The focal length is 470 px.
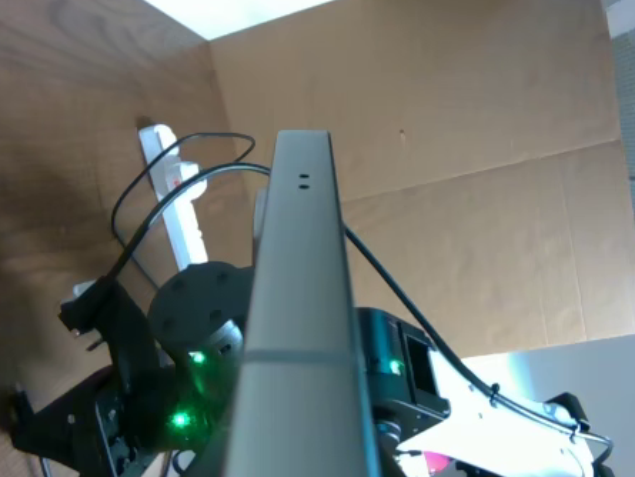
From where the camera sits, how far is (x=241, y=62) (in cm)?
99.5

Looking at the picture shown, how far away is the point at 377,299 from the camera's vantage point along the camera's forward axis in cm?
101.4

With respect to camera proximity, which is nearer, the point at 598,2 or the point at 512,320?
the point at 598,2

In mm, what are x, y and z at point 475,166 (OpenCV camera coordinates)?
(326, -149, 964)

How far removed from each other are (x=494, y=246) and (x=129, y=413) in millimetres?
865

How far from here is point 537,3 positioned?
0.887m

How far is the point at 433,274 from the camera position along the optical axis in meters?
1.022

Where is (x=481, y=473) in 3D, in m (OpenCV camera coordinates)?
(0.114, 0.164, 0.326)

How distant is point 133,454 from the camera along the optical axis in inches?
11.25

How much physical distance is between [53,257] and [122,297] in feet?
0.444

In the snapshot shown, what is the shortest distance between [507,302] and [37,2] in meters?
0.967

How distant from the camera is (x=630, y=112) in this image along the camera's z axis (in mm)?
3094

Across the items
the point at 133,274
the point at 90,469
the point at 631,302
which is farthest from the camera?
the point at 631,302

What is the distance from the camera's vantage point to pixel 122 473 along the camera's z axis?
27.1cm

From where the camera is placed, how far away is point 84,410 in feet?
0.887

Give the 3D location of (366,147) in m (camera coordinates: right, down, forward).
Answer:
(0.102, -0.192, 0.987)

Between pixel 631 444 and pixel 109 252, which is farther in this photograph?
pixel 631 444

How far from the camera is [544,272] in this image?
99.2 cm

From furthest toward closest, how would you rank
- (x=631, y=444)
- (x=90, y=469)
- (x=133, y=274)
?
(x=631, y=444), (x=133, y=274), (x=90, y=469)

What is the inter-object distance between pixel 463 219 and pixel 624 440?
3.561 m

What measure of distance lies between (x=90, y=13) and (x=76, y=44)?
7.3 cm

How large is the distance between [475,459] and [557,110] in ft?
2.722

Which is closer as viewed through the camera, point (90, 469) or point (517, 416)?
point (90, 469)
